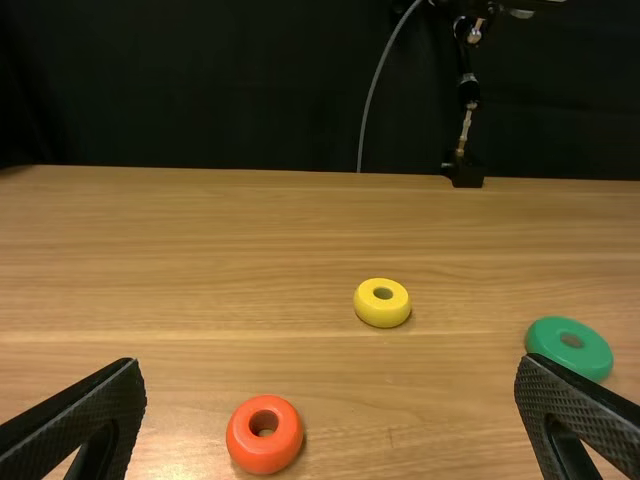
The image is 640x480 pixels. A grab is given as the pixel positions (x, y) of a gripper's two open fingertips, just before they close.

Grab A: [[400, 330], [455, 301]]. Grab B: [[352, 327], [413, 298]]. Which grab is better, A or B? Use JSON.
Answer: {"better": "B", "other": "slips"}

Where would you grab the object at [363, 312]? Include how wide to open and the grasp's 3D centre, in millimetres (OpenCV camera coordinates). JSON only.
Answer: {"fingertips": [[340, 301], [421, 317]], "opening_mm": 69, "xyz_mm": [48, 60, 332]}

